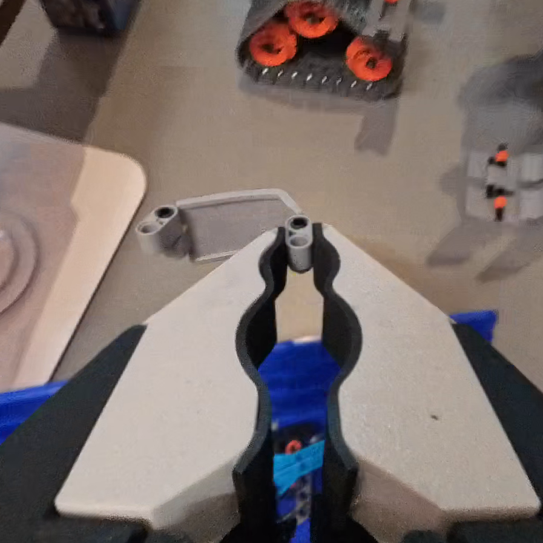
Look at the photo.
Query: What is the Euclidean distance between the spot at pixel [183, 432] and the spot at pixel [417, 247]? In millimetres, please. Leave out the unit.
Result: 283
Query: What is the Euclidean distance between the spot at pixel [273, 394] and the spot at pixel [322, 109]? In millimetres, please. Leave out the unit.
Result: 238
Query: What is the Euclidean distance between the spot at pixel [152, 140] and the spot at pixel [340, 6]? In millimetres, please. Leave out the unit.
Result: 165
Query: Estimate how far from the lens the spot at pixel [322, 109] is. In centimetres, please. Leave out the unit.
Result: 38.4
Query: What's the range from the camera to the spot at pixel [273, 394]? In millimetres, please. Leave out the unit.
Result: 245
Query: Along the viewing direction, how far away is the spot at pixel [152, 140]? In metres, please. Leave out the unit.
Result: 0.382
